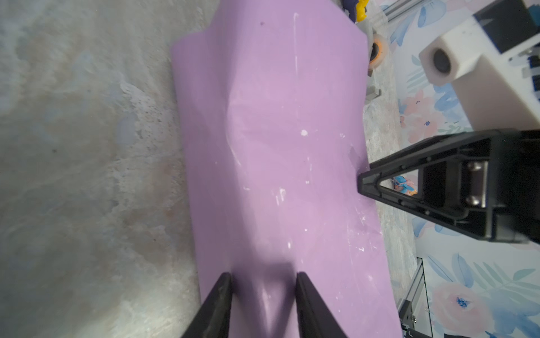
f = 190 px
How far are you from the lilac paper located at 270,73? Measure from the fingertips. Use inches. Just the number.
3.7
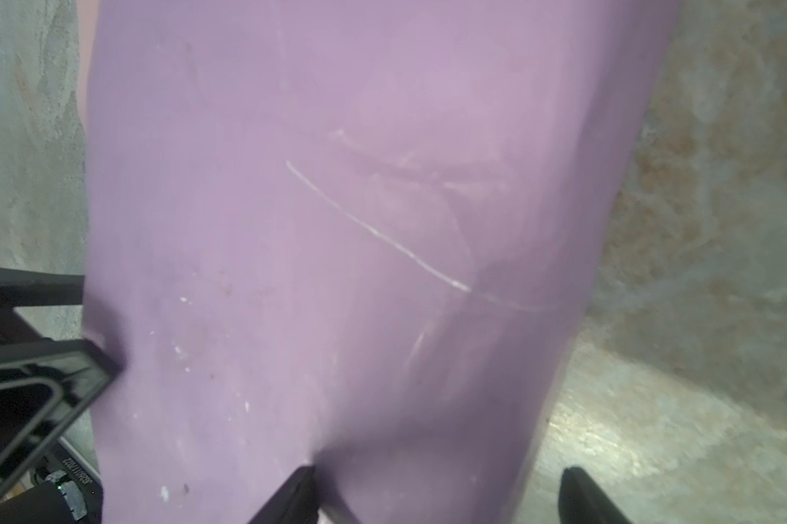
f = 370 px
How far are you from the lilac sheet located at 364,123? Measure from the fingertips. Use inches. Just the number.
3.2
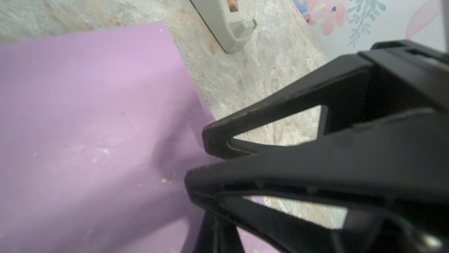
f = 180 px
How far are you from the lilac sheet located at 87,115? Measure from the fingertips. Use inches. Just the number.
2.9
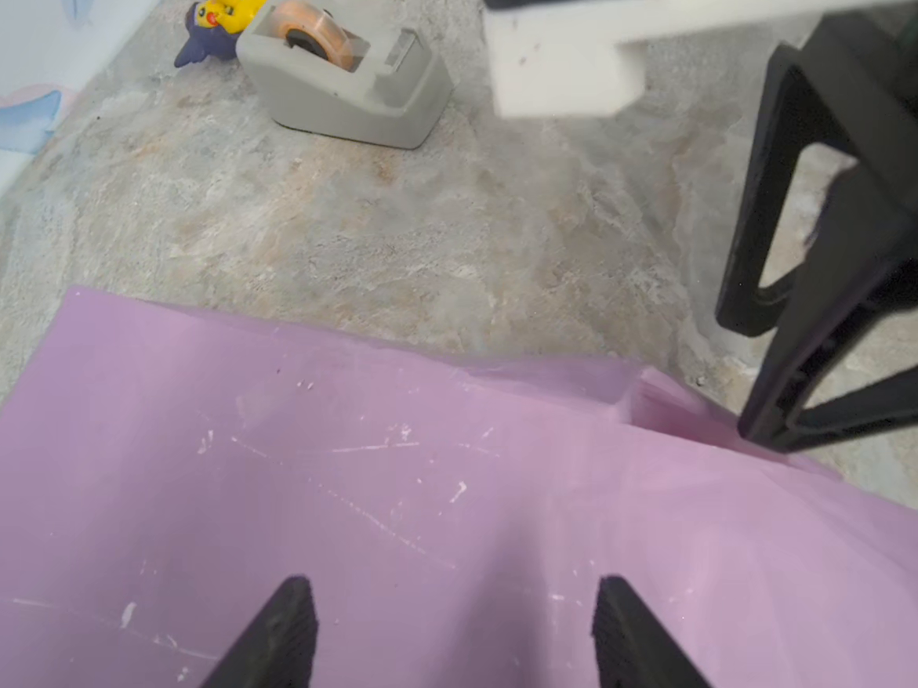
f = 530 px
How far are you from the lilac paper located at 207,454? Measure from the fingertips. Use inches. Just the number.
4.2
